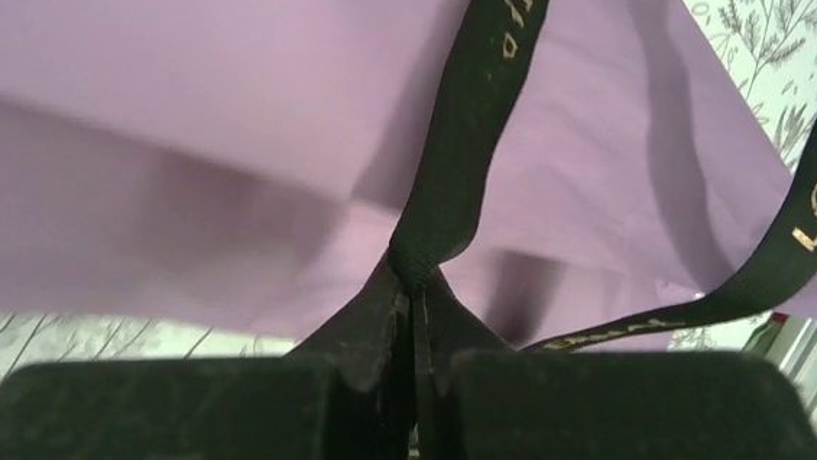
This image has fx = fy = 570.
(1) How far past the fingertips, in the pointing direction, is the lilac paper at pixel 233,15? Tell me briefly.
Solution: About 1.6 inches.
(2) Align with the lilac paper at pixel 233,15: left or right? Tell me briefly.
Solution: Left, as far as I can tell.
